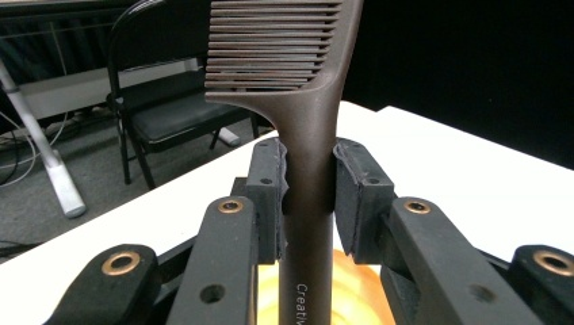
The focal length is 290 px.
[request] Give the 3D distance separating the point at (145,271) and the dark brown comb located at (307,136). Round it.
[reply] Roughly 6cm.
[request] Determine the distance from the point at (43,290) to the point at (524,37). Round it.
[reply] Roughly 103cm.
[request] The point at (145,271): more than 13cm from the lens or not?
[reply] Nope.
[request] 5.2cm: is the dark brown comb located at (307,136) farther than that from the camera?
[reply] Yep.
